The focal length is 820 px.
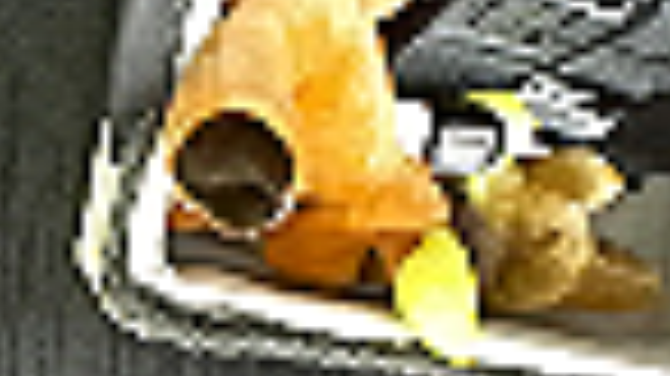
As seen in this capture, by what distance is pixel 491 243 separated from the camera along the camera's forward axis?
1.354 ft

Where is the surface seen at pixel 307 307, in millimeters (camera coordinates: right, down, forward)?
(-10, 45, 308)

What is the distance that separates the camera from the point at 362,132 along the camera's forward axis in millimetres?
346

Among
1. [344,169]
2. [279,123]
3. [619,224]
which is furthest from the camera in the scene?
[619,224]

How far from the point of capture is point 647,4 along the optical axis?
1.161 ft

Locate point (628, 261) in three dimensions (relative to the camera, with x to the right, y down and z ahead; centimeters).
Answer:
(16.9, 4.2, 47.2)

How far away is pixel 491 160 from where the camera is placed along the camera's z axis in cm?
38.8

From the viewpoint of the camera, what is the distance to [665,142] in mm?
467

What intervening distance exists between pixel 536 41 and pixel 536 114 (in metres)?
0.08

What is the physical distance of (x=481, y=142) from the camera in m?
0.39

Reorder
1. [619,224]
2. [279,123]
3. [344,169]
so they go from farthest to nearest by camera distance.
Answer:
[619,224] → [344,169] → [279,123]

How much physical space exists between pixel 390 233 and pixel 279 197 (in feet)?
0.32

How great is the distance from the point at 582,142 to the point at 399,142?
0.545 ft

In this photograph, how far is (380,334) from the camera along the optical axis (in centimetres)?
31.6

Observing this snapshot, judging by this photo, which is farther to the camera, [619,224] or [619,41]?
[619,224]

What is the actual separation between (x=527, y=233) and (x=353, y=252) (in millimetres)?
104

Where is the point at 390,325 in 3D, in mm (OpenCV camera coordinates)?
(21, 54, 318)

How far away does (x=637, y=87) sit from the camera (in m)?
0.42

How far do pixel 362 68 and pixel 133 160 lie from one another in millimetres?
103

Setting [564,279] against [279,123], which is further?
[564,279]

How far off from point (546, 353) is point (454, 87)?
0.542 feet

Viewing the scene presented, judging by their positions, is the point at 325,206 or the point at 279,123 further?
the point at 325,206

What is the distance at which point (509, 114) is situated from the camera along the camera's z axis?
406 mm
